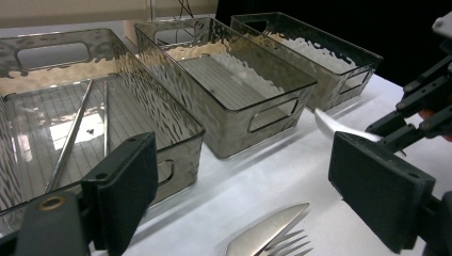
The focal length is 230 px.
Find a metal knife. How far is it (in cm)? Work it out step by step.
Position in the image: (267, 235)
Endpoints: (260, 219), (276, 242)
Apparent span = √((276 − 260)² + (242 − 219)²) = 28 px
Physical span ≈ 2.6 cm
Depth = focal length × physical span / apparent span = 230 × 2.6 / 28 = 21.4 cm
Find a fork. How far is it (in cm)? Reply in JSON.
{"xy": [290, 245], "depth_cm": 21.6}
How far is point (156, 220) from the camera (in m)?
0.22
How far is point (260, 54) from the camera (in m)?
0.37
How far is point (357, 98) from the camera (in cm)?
44.4
